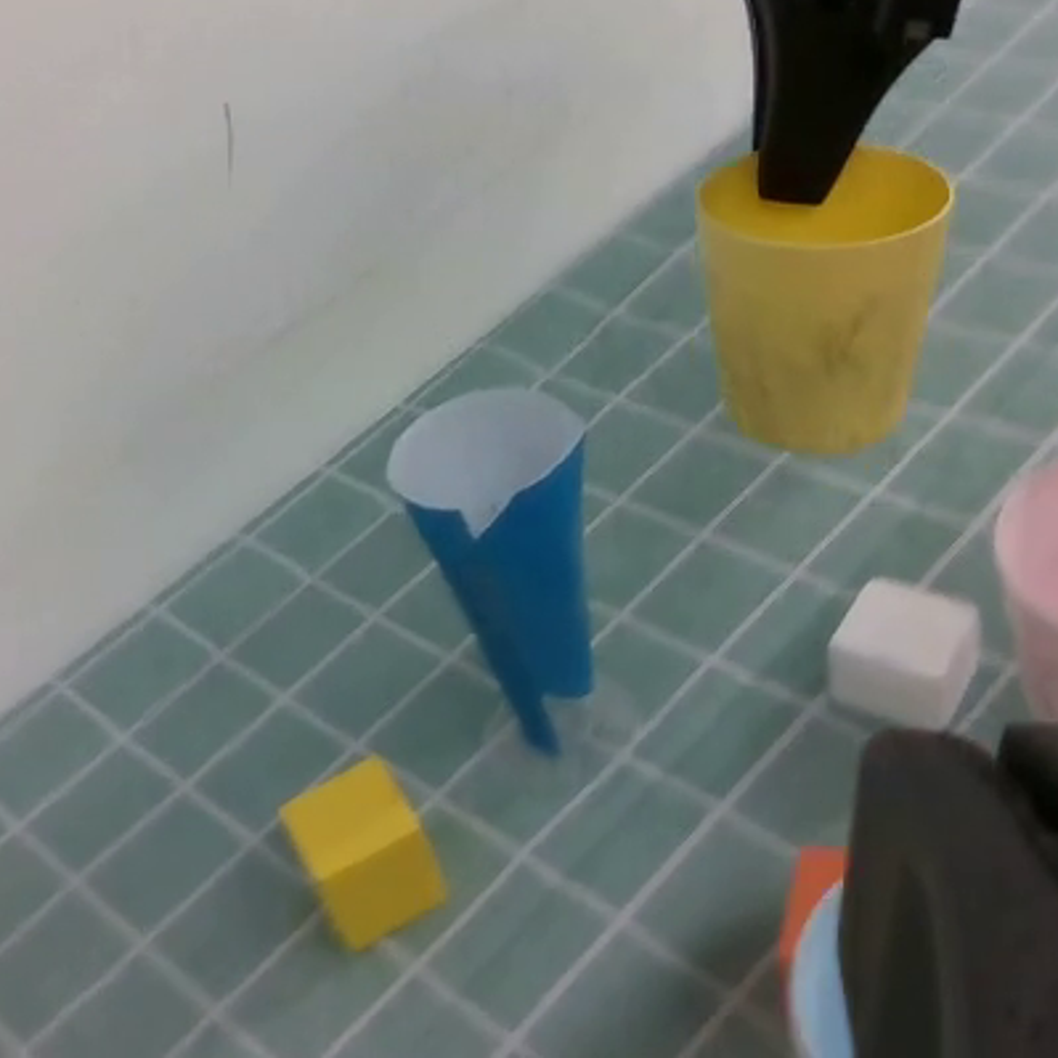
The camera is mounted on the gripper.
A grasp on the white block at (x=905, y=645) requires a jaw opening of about four centimetres.
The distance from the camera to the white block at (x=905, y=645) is fifty-two centimetres.
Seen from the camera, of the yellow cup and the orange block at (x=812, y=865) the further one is the yellow cup.
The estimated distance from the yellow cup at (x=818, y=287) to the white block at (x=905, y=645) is thirteen centimetres.
